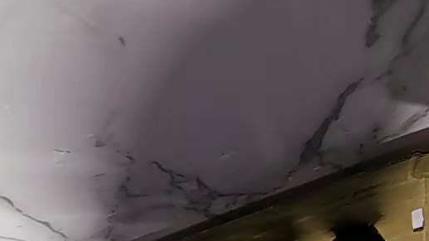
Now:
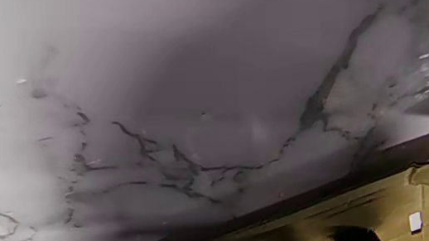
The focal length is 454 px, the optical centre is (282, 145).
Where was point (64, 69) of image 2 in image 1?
[121, 127]
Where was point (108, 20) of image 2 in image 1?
[157, 94]
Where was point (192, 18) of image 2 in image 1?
[218, 90]
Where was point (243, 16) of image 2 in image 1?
[256, 87]
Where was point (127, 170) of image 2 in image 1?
[158, 197]
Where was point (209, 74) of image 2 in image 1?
[229, 126]
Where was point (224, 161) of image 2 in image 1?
[237, 188]
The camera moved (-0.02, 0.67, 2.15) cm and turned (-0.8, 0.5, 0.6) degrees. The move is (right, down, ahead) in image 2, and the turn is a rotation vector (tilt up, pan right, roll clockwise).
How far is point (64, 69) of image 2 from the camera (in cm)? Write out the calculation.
Match in image 1: (121, 127)
Lens distortion: small
Corrected for the turn = (121, 127) rotated by (0.8, -0.5, -0.6) degrees = (116, 122)
Disparity in y = 122 − 69 = 53 px
Pixels from centre = 122 − 145 = -23 px
Depth = (focal length × move down − pixels from centre × move ahead) ÷ disparity = (454 × 0.67 − (-23) × 2.15) ÷ 53 = (304.18 − (-49.45)) ÷ 53 = 353.63 ÷ 53 = 6.7 cm
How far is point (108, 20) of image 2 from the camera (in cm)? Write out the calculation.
Match in image 1: (157, 94)
Lens distortion: small
Corrected for the turn = (157, 94) rotated by (0.8, -0.5, -0.6) degrees = (152, 89)
Disparity in y = 89 − 20 = 69 px
Pixels from centre = 89 − 145 = -56 px
Depth = (focal length × move down − pixels from centre × move ahead) ÷ disparity = (454 × 0.67 − (-56) × 2.15) ÷ 69 = (304.18 − (-120.4)) ÷ 69 = 424.58 ÷ 69 = 6.2 cm
